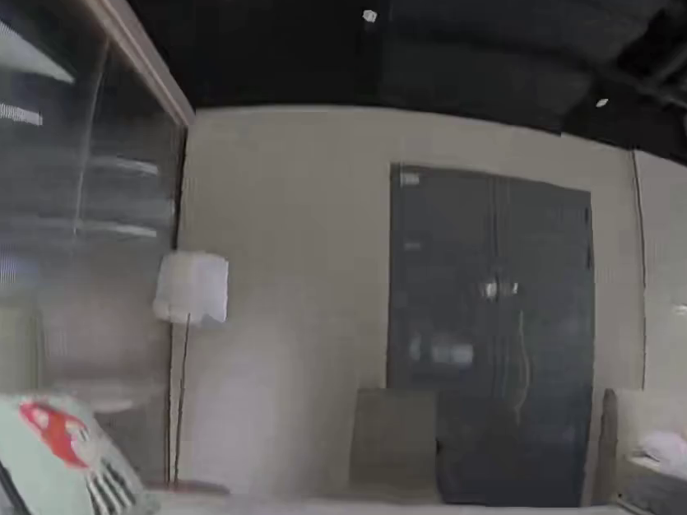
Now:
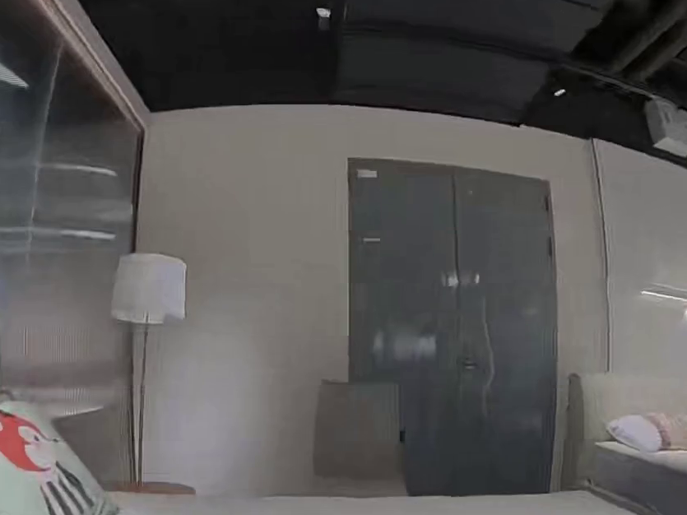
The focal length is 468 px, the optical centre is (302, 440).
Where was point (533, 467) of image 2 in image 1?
[567, 481]
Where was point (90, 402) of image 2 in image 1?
[130, 399]
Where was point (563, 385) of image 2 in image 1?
[599, 400]
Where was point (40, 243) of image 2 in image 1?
[85, 239]
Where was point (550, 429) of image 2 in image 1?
[583, 443]
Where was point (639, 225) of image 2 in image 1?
[678, 239]
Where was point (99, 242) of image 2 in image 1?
[142, 238]
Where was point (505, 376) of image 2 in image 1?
[541, 387]
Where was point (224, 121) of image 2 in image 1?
[267, 122]
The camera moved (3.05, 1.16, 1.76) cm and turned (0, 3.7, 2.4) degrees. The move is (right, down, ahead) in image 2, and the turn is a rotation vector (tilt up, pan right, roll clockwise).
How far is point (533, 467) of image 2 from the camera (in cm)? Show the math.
Match in image 1: (567, 481)
Lens distortion: too large to triangulate
Estimated depth ≈ 300.7 cm
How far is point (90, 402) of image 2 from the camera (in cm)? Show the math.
Match in image 1: (130, 399)
Lens distortion: too large to triangulate
Estimated depth ≈ 227.8 cm
